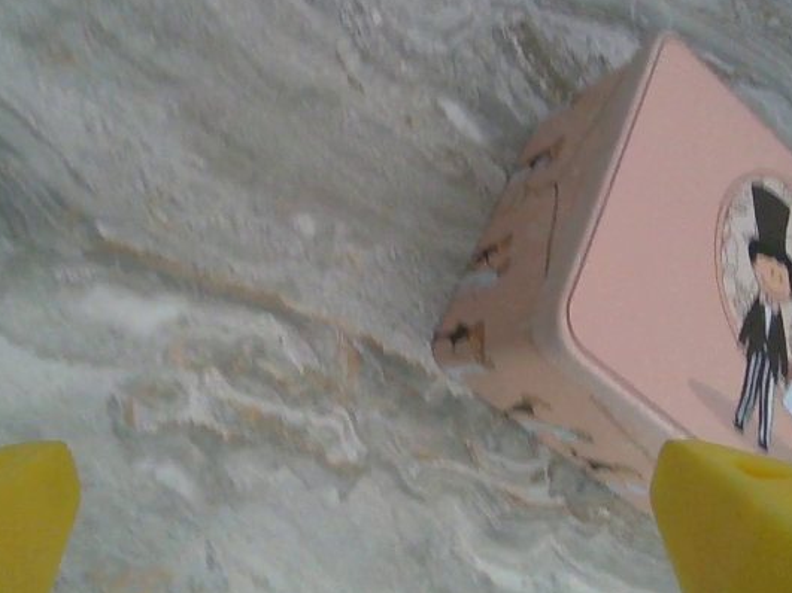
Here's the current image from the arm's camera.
**Question:** Is the cartoon couple left or right of the gripper, and by how much (millimetres)? Roughly is fine.
**Answer:** 170 mm to the right

**Question:** what sideways move puts the gripper in line with the pink tin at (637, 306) (millimetres)? Roughly is fine.
**Answer:** 103 mm to the right

**Question:** Along the gripper's forward direction, how far do the fingertips have left to the pink tin (millimetres)? Roughly is fine.
**Answer:** 121 mm

